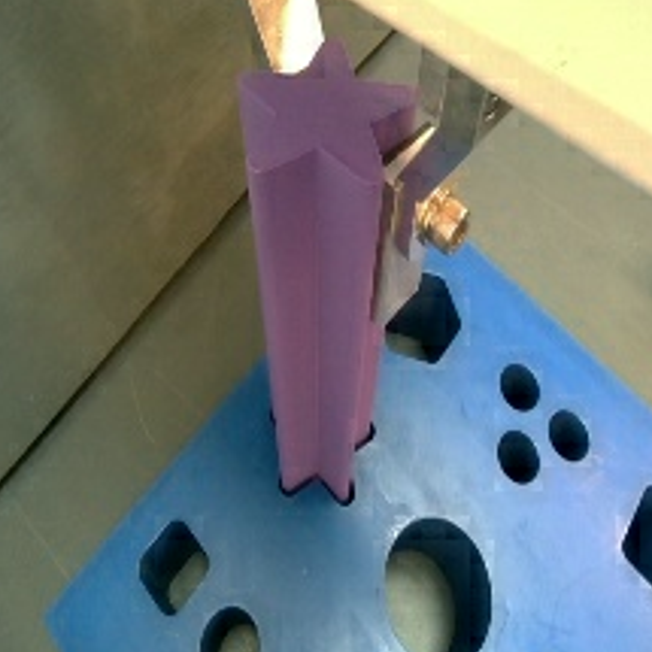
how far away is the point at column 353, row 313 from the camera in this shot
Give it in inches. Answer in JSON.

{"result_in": 4.9}

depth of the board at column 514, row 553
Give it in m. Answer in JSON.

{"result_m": 0.194}

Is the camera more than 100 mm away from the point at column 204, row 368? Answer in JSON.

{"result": true}

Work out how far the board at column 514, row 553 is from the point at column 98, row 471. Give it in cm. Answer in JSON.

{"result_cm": 20.6}

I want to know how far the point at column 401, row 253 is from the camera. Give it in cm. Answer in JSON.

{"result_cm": 12.2}

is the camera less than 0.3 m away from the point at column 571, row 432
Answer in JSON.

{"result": true}

